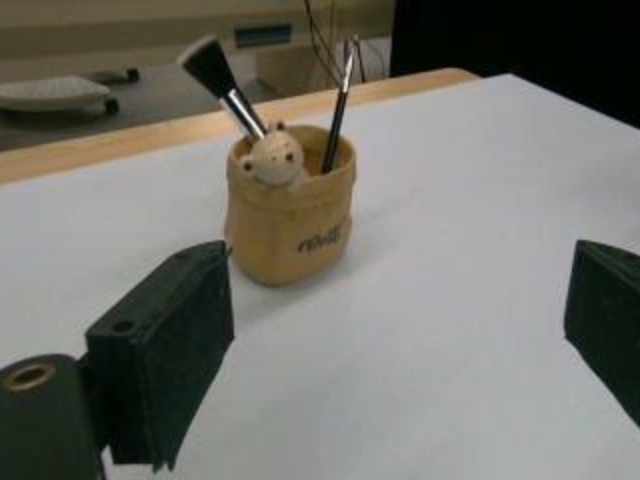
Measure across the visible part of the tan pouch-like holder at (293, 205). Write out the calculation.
Real size ≈ 7.5 cm
Opposite edges: (229, 201), (351, 205)
Apparent size = √((351 − 229)² + (205 − 201)²) = 122 px
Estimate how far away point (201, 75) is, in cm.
23.1
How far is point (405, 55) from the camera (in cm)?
153.2
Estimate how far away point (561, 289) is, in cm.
30.6
